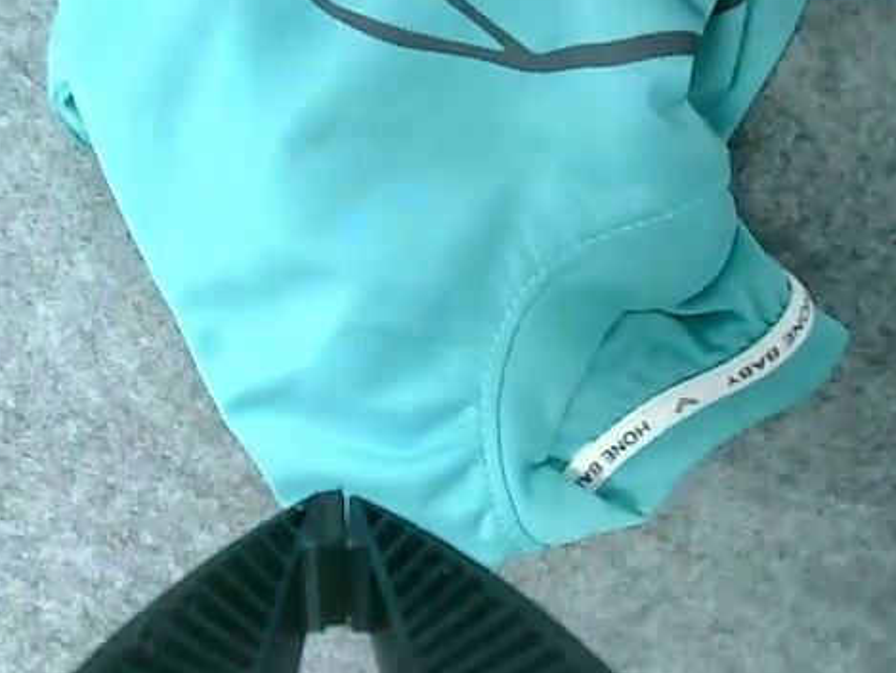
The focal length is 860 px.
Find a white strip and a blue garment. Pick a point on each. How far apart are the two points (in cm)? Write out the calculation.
White strip: at (598, 457), depth ≈ 20.8 cm
Blue garment: at (411, 151), depth ≈ 17.4 cm
Offset in the image plane ≈ 8.0 cm
Depth offset = 20.8 - 17.4 = 3.4 cm
Total distance = √(offset in the image plane² + depth offset²) = √(8.0² + 3.4²) = 8.7 cm
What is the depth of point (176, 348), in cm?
22.6
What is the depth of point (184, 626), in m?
0.099
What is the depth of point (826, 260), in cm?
20.9
